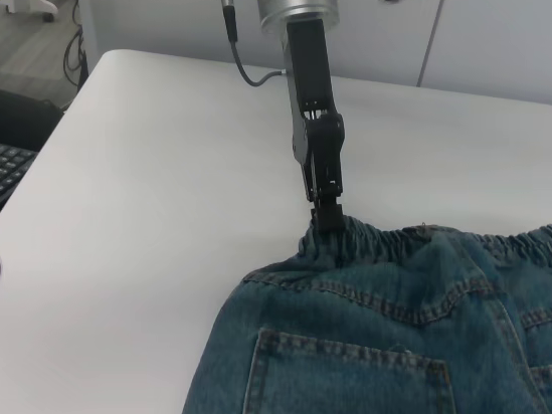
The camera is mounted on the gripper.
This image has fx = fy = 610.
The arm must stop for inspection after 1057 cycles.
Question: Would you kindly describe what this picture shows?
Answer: A black gripper is at the gathered waistband of a blue denim garment lying on a white table, with part of a black keyboard visible at the left edge.

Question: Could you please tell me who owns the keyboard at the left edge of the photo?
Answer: I'm sorry, but the photo can't tell me who owns the keyboard.

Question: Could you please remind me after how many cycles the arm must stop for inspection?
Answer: The arm must stop for inspection after 1057 cycles.

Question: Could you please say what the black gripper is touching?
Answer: The gathered waistband of a denim garment.

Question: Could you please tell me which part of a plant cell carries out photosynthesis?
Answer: The chloroplast.

Question: Give the 3D distance separating point 525,325 and the waistband at pixel 456,241. Report lengths in centimetres. Number only.
Answer: 7.4

Question: How far off is the waistband at pixel 456,241 from whoever took this picture? Report lengths in centimetres. Number only.
Answer: 44.0

Question: Depth of point 518,244 from the viewer? Report lengths in centimetres. Number only.
Answer: 46.6

Question: In this image, which is closer: point 146,39 or point 525,325?
Answer: point 525,325

